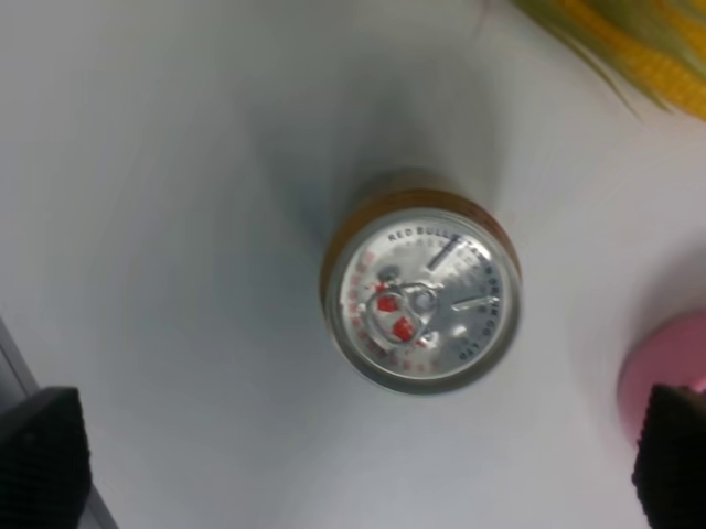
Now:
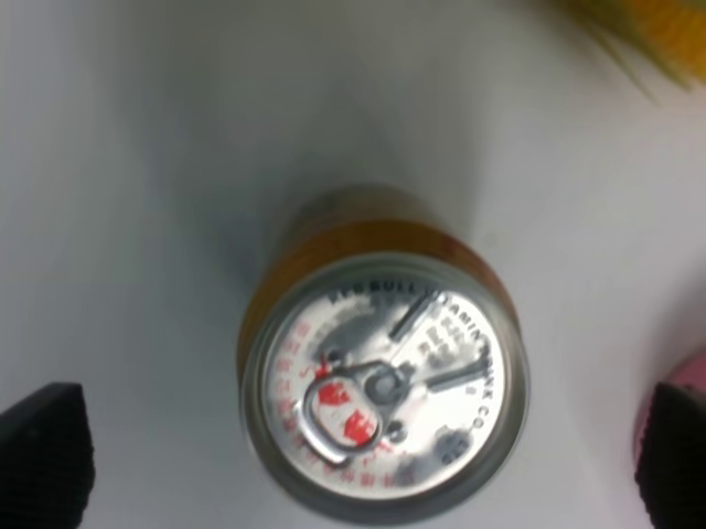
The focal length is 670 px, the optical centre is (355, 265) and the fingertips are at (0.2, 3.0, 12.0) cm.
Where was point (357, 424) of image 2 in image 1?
[403, 326]
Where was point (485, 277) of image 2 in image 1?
[497, 232]
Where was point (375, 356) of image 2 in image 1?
[417, 279]
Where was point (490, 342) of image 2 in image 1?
[497, 276]
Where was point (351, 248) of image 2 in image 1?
[402, 204]
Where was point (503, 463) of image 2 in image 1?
[502, 358]
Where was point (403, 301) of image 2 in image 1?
[438, 243]
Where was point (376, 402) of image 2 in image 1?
[416, 312]
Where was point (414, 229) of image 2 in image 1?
[449, 196]
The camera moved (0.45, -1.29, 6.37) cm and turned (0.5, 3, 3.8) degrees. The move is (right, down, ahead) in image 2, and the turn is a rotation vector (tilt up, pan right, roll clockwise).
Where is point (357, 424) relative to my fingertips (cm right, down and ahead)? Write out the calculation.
Match in image 1: (403, 326)
Lens distortion: small
Corrected for the turn = (403, 326) rotated by (-0.5, -3, -3.8) degrees = (372, 330)
Disparity in y = 330 - 424 = -94 px
Pixels from centre = 330 - 265 = 65 px
Depth = (focal length * move down - pixels from centre * move ahead) / disparity = (670 * (-1.29) - 65 * 6.37) / (-94) = (-864.3 - 414.05) / (-94) = -1278.35 / (-94) = 13.6 cm
Right of the camera = (x - centre x) * depth / focal length = (357 - 355) * 13.6 / 670 = 0.0 cm
Down from the camera = (y - centre y) * depth / focal length = (424 - 265) * 13.6 / 670 = 3.2 cm
Offset = (right, down, depth) - fingertips = (0.0, 3.2, 13.6) - (0.2, 3.0, 12.0) = (-0.2, 0.2, 1.6) cm
Is that point where the fingertips would close? maybe
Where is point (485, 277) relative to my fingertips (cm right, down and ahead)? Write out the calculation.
Match in image 1: (497, 232)
Lens distortion: small
Corrected for the turn = (497, 232) rotated by (-0.5, -3, -3.8) degrees = (458, 230)
Disparity in y = 230 - 277 = -47 px
Pixels from centre = 230 - 265 = -35 px
Depth = (focal length * move down - pixels from centre * move ahead) / disparity = (670 * (-1.29) - (-35) * 6.37) / (-47) = (-864.3 - (-222.95)) / (-47) = -641.35 / (-47) = 13.6 cm
Right of the camera = (x - centre x) * depth / focal length = (485 - 355) * 13.6 / 670 = 2.6 cm
Down from the camera = (y - centre y) * depth / focal length = (277 - 265) * 13.6 / 670 = 0.2 cm
Offset = (right, down, depth) - fingertips = (2.6, 0.2, 13.6) - (0.2, 3.0, 12.0) = (2.4, -2.8, 1.6) cm
Is that point where the fingertips would close? no
